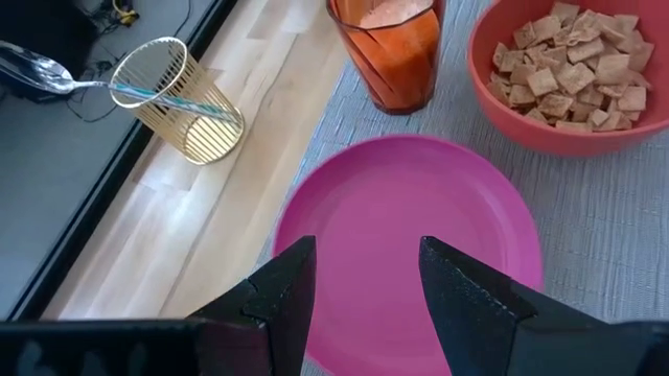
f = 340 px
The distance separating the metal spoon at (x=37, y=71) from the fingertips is 31 cm.
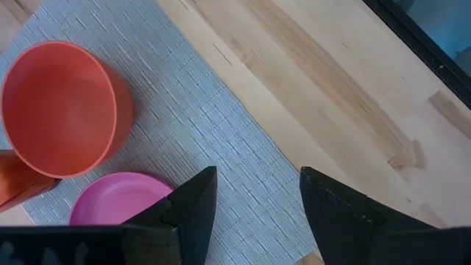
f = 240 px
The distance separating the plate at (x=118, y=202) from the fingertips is 30 cm.
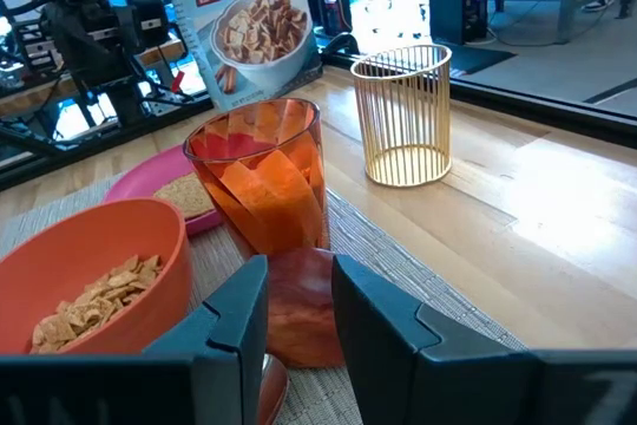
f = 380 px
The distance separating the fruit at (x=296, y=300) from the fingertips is 9 cm.
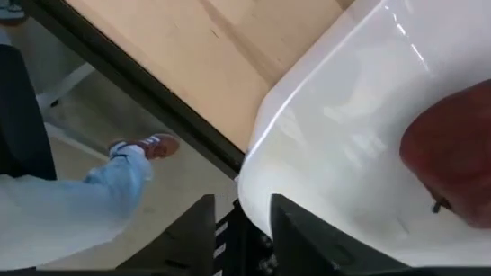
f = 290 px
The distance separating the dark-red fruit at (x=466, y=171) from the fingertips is 12 cm.
